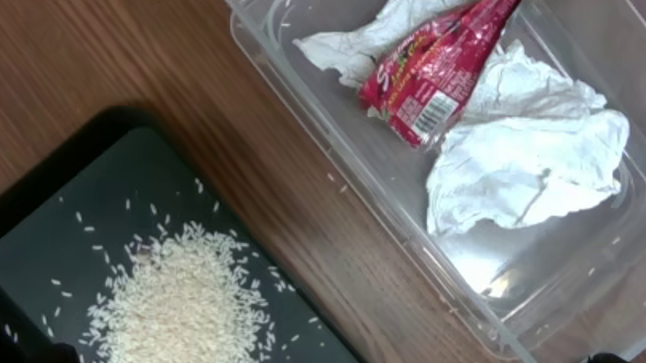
Query: Guess how far the spot at pixel x=160, y=64 is from the lens.
Result: Approximately 359 mm
Query: Say how far the spot at pixel x=611, y=104 is from the spot at pixel x=253, y=154.
Result: Approximately 259 mm
Query: How much distance lies between the spot at pixel x=160, y=64 and the spot at pixel x=629, y=122, point to point?
Result: Approximately 337 mm
Query: Need depth of the spot at pixel x=629, y=122 from the camera.
Result: Approximately 373 mm
Query: depth of the spot at pixel x=299, y=181
Result: Approximately 367 mm
